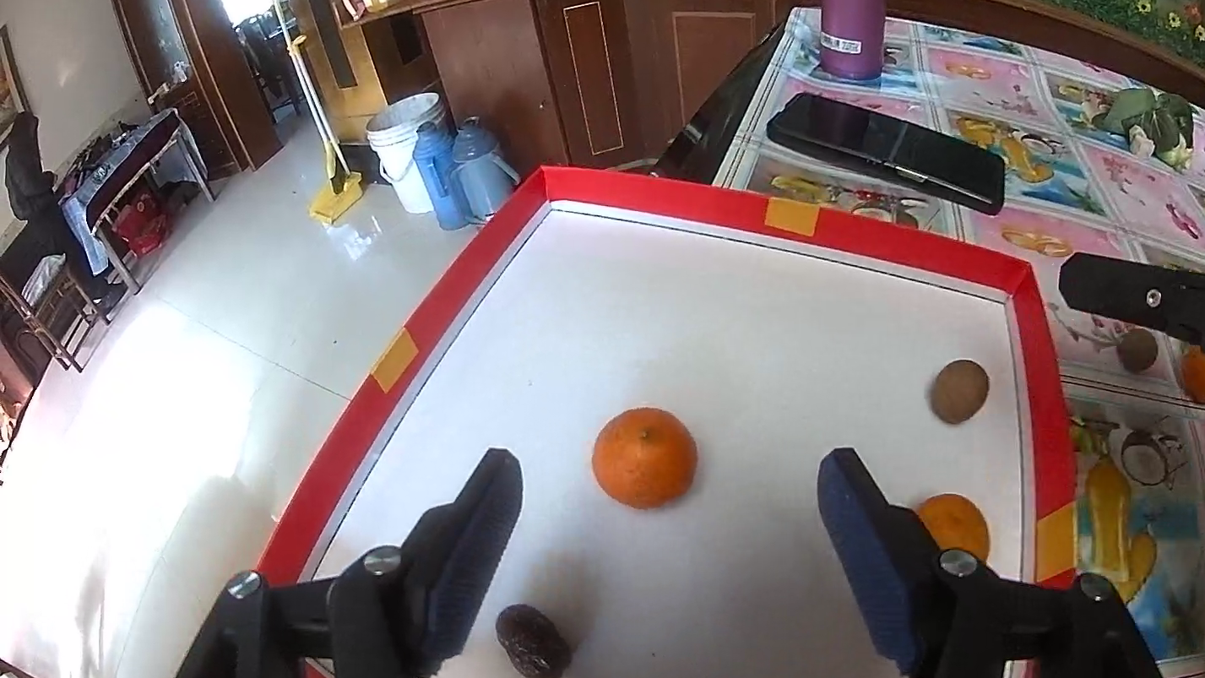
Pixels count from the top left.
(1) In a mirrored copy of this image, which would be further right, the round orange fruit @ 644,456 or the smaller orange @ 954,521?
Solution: The round orange fruit
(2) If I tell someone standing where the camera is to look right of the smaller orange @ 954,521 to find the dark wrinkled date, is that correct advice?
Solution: No
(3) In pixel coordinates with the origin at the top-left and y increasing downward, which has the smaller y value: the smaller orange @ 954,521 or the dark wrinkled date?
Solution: The smaller orange
